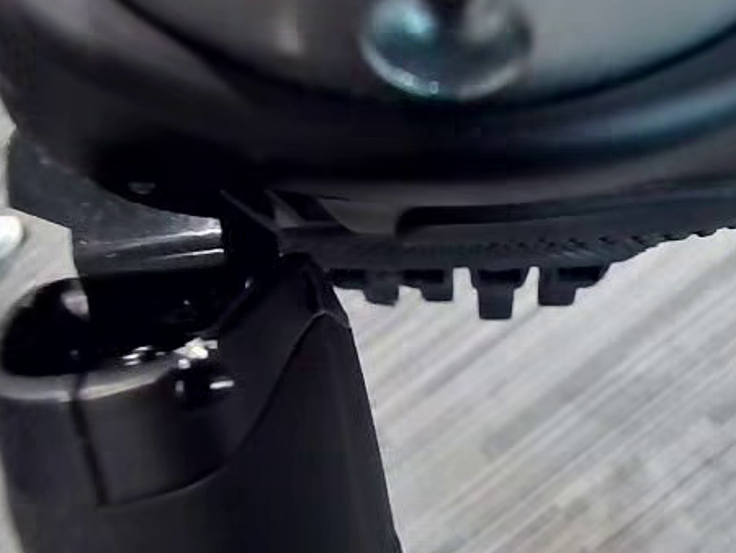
Looking at pixel column 309, row 336 and the grey striped carpet @ column 663, row 352, the camera sits closer to pixel column 309, row 336.
Pixel column 566, row 460 sits 56 cm from the camera.
distance from pixel column 309, row 336 to the grey striped carpet @ column 663, row 352 is roughly 63 cm
Of pixel column 565, row 252 and pixel column 542, row 388, the lower depth value goes to pixel column 565, row 252.
Pixel column 48, row 7 appears at a camera distance of 5 cm.
The depth of pixel column 658, row 184 is 6 cm.
The camera is separated from pixel column 282, row 275 by 7 cm.
